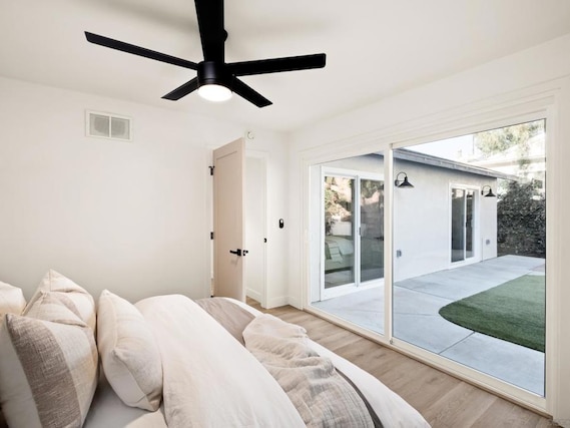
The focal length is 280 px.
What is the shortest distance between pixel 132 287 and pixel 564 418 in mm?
3686

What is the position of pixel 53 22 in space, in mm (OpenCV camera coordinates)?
(-1457, -1203, 1694)

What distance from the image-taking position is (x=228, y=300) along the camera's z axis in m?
2.29

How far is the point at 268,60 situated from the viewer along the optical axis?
1.57 meters

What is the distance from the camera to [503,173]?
92.9 inches

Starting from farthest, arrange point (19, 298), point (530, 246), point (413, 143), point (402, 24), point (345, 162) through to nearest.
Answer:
point (345, 162), point (413, 143), point (530, 246), point (402, 24), point (19, 298)

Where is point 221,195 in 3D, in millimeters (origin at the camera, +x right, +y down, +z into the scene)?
(-758, -215, 3304)

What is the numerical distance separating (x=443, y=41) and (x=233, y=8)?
4.75 ft

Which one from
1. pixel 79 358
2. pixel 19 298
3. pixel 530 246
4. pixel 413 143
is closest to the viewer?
pixel 79 358

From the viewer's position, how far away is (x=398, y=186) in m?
3.04

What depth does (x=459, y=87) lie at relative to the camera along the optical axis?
8.00ft

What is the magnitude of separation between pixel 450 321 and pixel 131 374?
290 cm

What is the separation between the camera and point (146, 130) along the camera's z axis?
3.06m

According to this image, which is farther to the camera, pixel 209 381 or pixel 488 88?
pixel 488 88

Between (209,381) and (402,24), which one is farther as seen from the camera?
(402,24)

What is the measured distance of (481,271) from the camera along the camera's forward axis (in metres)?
2.59

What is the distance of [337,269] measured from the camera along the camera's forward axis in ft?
14.2

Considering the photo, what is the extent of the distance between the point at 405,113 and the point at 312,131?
1.32 meters

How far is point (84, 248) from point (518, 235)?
12.7 feet

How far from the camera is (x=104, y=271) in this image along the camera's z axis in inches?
111

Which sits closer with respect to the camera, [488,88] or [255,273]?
[488,88]

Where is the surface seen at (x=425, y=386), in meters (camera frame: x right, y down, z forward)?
(1.13, 1.39, 2.32)

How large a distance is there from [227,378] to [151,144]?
2.77 meters
